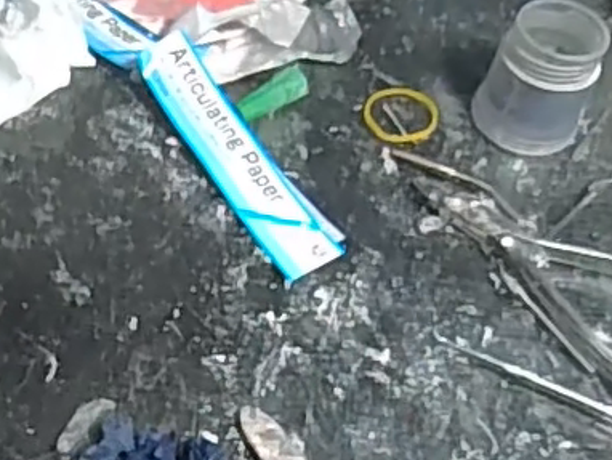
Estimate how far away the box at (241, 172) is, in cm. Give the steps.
Opposite edges: (147, 48), (321, 266)
Actual size ≈ 11.0 cm
Apparent size = sqrt((321 - 147)^2 + (266 - 48)^2) = 279 px
Focal length ≈ 920 px
Depth = focal length * actual size / apparent size = 920 * 11.0 / 279 = 36.3 cm
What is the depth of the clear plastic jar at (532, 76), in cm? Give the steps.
Opposite edges: (571, 0), (509, 152)
Actual size ≈ 6.7 cm
Apparent size = sqrt((571 - 509)^2 + (152 - 0)^2) = 164 px
Depth = focal length * actual size / apparent size = 920 * 6.7 / 164 = 37.6 cm
